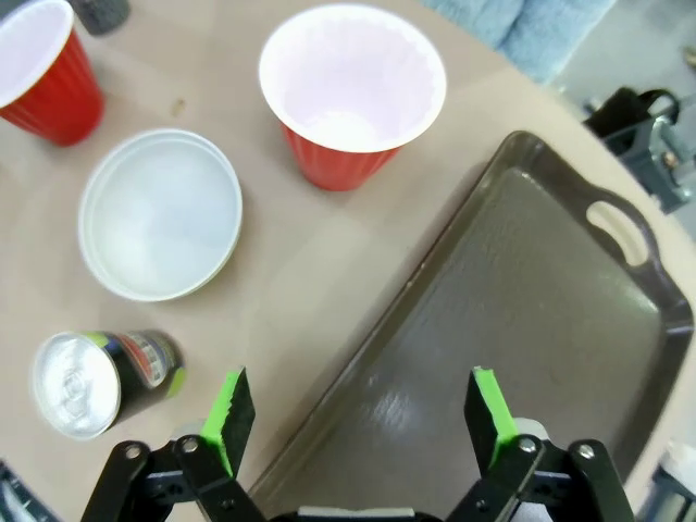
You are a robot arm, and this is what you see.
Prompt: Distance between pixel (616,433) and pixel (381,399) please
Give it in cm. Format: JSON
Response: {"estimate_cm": 23.9}

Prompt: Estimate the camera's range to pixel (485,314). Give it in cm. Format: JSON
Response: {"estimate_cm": 28.6}

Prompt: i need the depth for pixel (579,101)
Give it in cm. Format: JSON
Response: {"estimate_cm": 143.1}

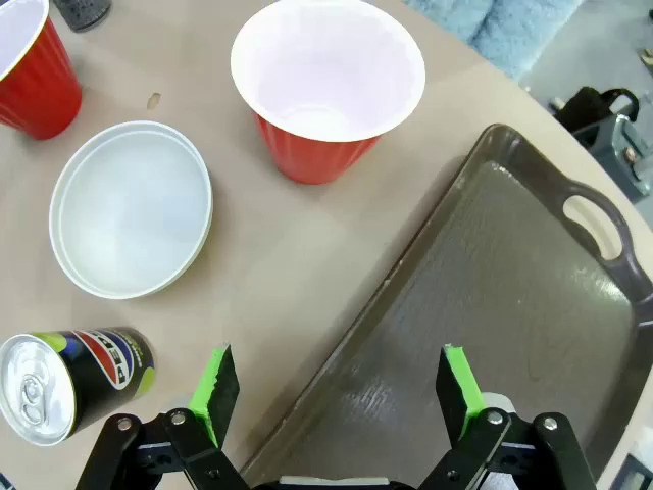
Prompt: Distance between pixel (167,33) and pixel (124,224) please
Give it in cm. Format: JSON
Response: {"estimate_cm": 18.2}

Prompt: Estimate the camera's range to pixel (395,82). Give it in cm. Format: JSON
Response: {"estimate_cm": 19.1}

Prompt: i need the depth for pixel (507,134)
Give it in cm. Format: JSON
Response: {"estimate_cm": 26.5}

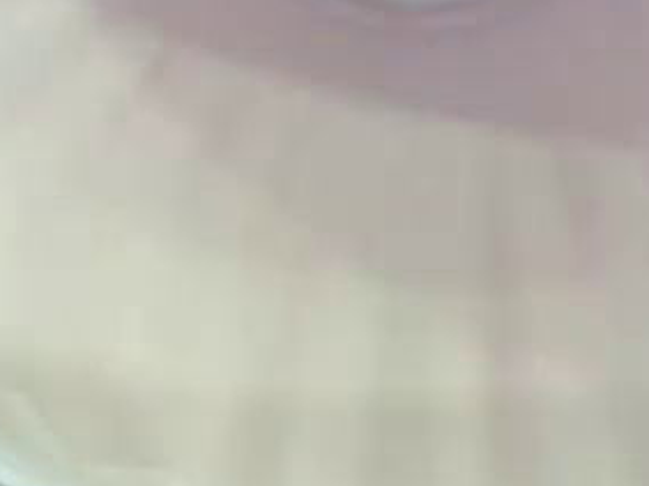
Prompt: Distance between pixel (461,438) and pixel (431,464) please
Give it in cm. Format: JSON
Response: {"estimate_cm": 0.4}

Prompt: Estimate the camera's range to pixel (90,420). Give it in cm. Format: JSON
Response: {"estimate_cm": 6.6}

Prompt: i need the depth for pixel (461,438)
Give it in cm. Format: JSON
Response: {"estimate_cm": 7.0}

